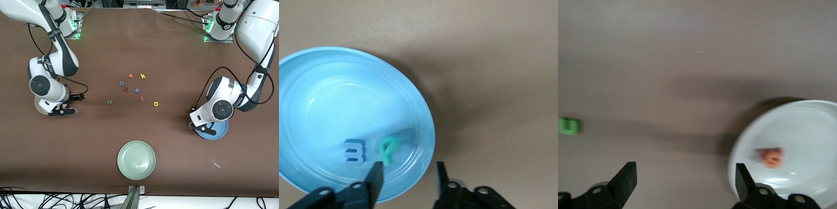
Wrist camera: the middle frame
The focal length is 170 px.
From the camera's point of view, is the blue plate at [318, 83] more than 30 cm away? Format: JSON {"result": false}
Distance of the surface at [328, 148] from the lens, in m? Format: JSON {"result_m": 0.21}
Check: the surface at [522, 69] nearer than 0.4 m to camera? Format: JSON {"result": true}
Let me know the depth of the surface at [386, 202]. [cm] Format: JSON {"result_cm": 25}
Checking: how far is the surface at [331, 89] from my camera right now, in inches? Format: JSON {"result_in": 7}
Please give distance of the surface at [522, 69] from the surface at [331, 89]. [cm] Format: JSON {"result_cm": 21}
